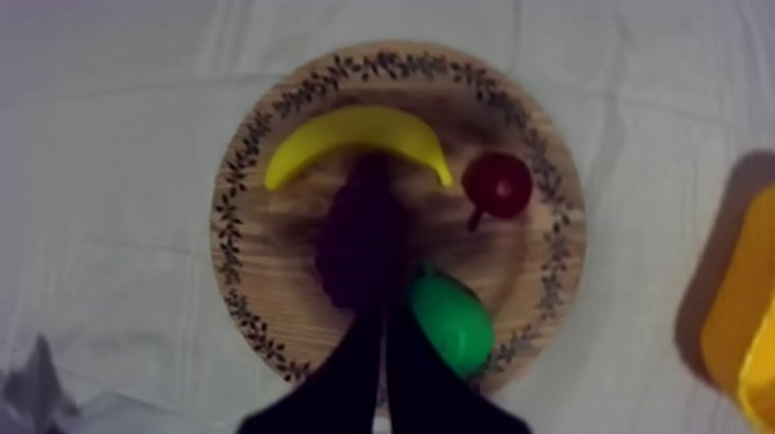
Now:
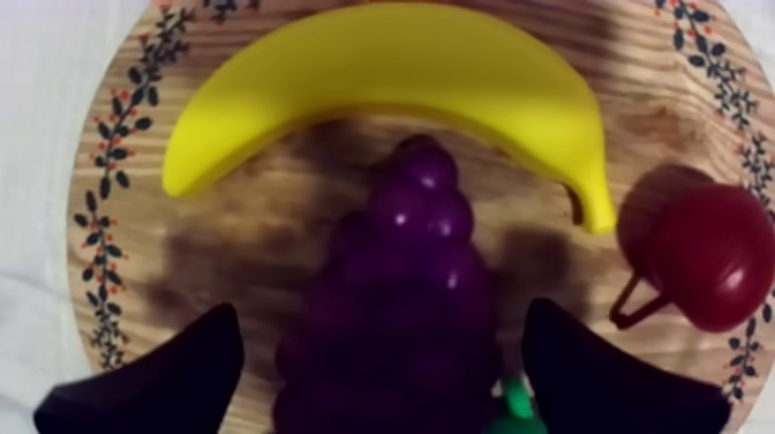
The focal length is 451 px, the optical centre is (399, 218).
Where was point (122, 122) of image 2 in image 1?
[241, 162]
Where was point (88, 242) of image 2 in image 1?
[222, 219]
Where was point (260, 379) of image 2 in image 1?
[308, 275]
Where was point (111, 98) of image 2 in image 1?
[235, 152]
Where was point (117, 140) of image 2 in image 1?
[239, 170]
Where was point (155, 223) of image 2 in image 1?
[258, 206]
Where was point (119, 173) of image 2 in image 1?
[240, 185]
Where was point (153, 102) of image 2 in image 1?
[256, 153]
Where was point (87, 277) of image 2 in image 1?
[221, 236]
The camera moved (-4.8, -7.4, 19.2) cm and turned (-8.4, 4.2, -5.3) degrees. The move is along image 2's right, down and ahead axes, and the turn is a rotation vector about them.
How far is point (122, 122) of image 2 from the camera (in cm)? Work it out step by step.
In image 1: (241, 162)
Lens distortion: too large to triangulate
Depth by eye ≈ 13.6 cm
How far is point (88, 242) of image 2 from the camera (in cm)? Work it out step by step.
In image 1: (222, 219)
Lens distortion: too large to triangulate
Depth by eye ≈ 14.6 cm
